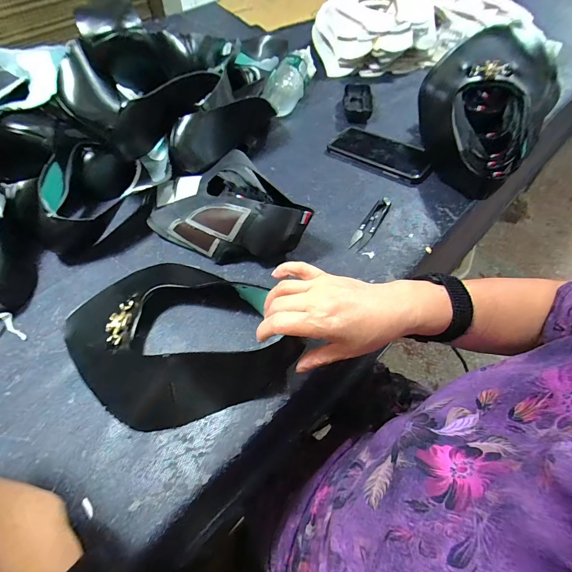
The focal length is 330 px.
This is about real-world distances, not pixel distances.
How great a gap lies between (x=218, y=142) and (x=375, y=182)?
0.24m

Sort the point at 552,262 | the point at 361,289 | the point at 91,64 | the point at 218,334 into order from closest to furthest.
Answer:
the point at 361,289 → the point at 218,334 → the point at 91,64 → the point at 552,262

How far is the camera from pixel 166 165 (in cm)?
46.0

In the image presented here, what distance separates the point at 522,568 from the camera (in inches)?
5.27

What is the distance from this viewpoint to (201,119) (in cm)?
44.9

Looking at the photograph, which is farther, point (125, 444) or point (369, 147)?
point (369, 147)

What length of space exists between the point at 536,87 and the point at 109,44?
0.57 meters

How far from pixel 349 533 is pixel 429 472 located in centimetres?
6.1

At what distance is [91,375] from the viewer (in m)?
0.32

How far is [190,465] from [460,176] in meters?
0.50

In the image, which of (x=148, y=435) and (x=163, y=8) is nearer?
(x=148, y=435)

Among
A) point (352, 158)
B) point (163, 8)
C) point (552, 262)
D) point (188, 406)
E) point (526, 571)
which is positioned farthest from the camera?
point (163, 8)

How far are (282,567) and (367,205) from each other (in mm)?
448

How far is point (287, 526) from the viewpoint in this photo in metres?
0.38

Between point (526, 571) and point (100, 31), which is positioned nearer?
point (526, 571)

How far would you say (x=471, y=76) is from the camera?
1.548 ft

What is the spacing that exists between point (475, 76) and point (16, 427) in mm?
701

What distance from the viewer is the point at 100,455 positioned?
0.29 meters

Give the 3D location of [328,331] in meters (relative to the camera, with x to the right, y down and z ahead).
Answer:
(0.033, 0.035, 0.253)

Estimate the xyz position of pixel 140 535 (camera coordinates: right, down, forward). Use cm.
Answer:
(-11.3, 19.4, 25.4)

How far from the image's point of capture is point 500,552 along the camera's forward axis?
14.5 cm

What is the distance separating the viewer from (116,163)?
1.592 feet

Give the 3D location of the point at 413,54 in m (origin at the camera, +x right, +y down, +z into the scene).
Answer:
(0.280, -0.507, 0.716)
